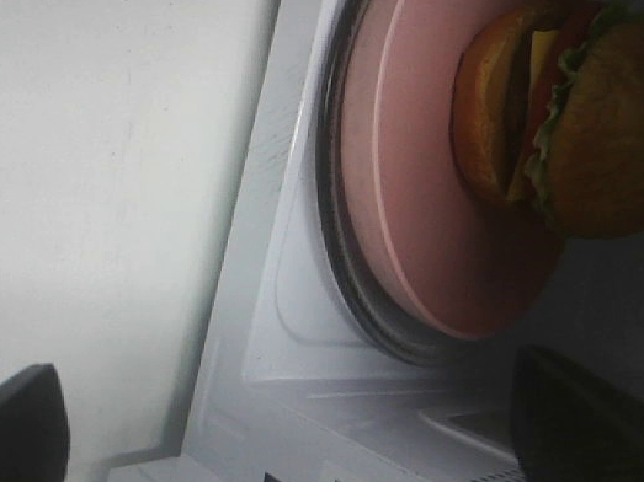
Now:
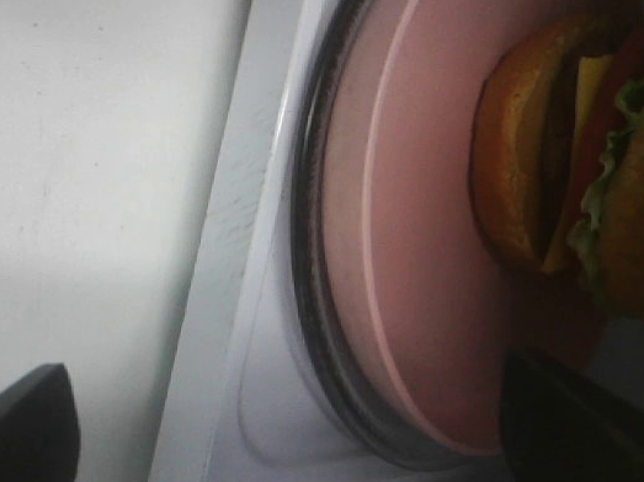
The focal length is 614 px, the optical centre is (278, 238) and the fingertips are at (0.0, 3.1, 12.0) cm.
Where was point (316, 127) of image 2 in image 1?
[336, 80]
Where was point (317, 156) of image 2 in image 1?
[336, 103]
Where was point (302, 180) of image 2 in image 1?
[324, 124]
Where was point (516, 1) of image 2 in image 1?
out of view
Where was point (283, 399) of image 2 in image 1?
[309, 295]
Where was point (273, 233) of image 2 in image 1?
[303, 159]
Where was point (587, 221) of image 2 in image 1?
[538, 154]
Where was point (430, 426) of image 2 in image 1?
[429, 315]
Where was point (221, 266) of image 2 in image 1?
[261, 184]
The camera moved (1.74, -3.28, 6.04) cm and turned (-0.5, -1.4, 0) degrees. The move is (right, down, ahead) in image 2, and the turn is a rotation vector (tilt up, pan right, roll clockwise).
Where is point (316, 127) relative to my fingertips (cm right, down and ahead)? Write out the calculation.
In image 1: (336, 80)
Lens distortion: small
Without the rotation = (336, 80) rotated by (0.5, 1.4, 0) degrees = (351, 74)
Parallax in y = 74 − 127 = -53 px
Pixels from centre = 74 − 238 = -164 px
Depth = (focal length × move down − pixels from centre × move ahead) ÷ parallax = (614 × (-3.28) − (-164) × 6.04) ÷ (-53) = (-2013.92 − (-990.56)) ÷ (-53) = -1023.36 ÷ (-53) = 19.3 cm
Right of the camera = (x − centre x) × depth ÷ focal length = (316 − 278) × 19.3 ÷ 614 = 1.2 cm
Down from the camera = (y − centre y) × depth ÷ focal length = (127 − 238) × 19.3 ÷ 614 = -3.5 cm
Offset = (right, down, depth) − fingertips = (1.2, -3.5, 19.3) − (0.0, 3.1, 12.0) = (1.2, -6.6, 7.3) cm
Is that point where the fingertips would close? no
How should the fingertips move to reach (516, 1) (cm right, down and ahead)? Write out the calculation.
In image 1: out of view, so can't triangulate
Estimated depth ≈ 23.2 cm
Right of the camera ≈ 8.9 cm
Down from the camera ≈ -8.8 cm
Offset = (right, down, depth) − fingertips = (8.9, -8.8, 23.2) − (0.0, 3.1, 12.0) = (8.9, -11.9, 11.2) cm
Is that point where the fingertips would close? no
